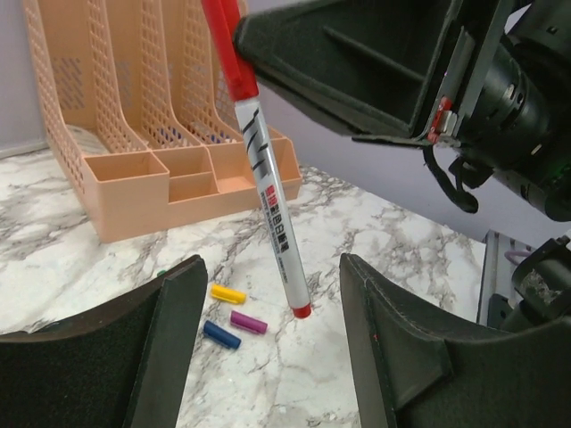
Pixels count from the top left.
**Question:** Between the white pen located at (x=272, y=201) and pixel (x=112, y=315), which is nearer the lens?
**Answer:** Pixel (x=112, y=315)

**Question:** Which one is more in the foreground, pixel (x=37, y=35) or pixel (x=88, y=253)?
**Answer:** Pixel (x=88, y=253)

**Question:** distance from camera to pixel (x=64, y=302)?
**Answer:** 34.8 cm

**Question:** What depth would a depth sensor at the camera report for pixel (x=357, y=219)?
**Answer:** 61.2 cm

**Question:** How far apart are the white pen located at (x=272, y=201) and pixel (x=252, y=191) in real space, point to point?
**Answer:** 40.5 cm

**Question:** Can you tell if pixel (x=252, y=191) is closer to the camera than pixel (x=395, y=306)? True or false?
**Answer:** False

